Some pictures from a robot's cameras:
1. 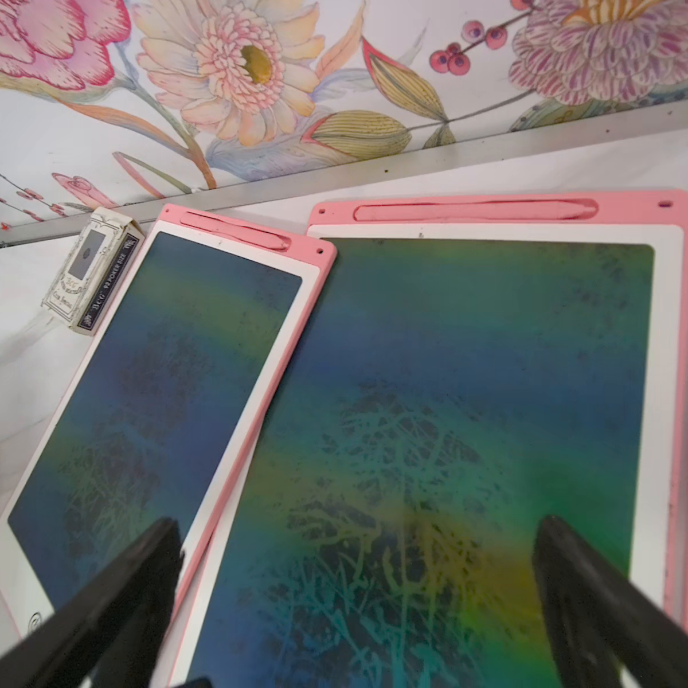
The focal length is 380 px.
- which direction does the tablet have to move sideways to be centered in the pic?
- left
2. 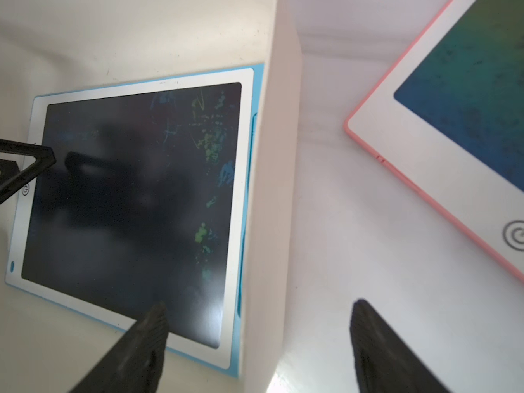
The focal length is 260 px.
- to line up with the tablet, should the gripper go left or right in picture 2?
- left
